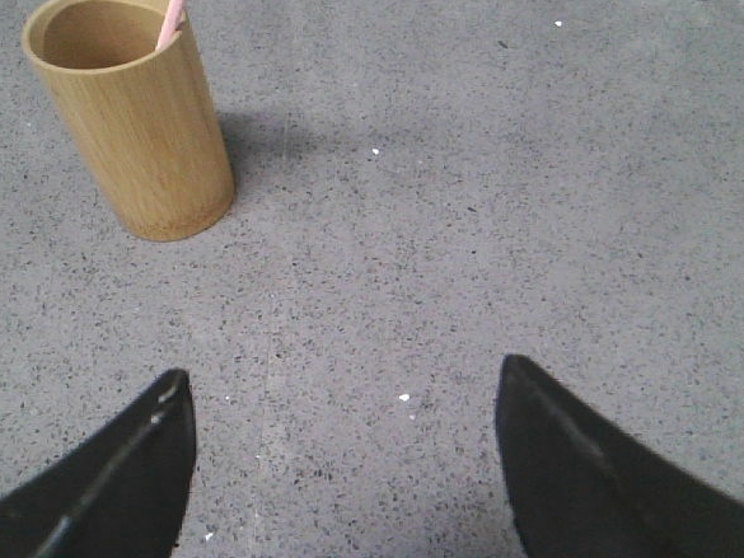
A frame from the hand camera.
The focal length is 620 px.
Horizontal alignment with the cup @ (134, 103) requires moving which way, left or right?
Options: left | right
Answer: left
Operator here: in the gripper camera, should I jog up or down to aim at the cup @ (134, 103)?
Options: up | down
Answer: up
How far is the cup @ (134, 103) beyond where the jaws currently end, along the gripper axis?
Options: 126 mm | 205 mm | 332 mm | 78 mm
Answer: 205 mm
